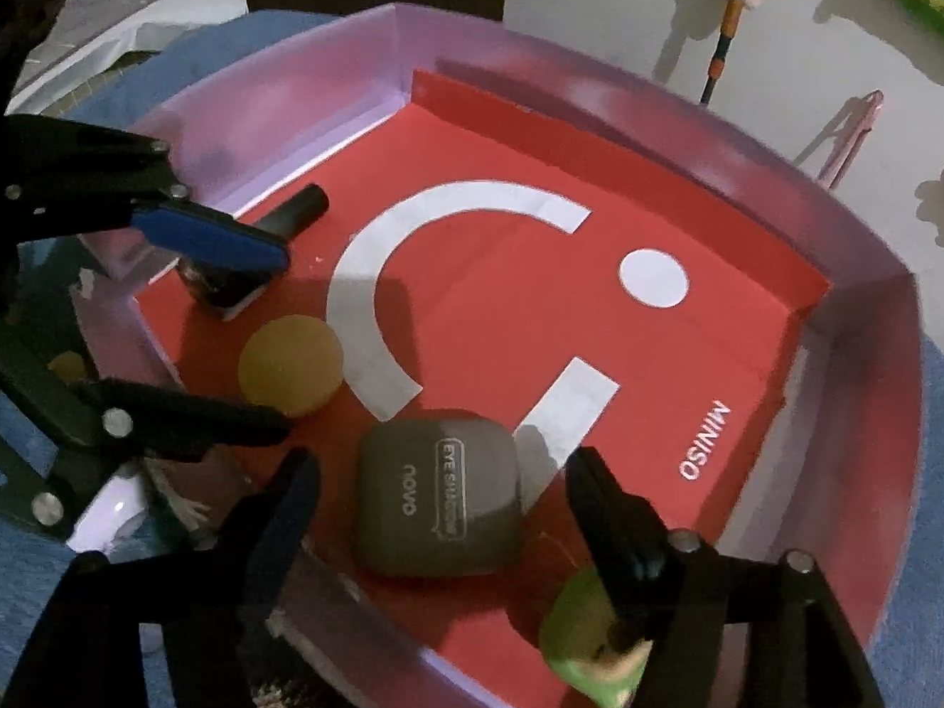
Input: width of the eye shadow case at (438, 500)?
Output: ~1.9 in
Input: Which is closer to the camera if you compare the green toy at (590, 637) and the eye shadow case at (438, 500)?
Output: the green toy
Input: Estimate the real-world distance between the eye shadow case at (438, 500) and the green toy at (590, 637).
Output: ~2.2 in
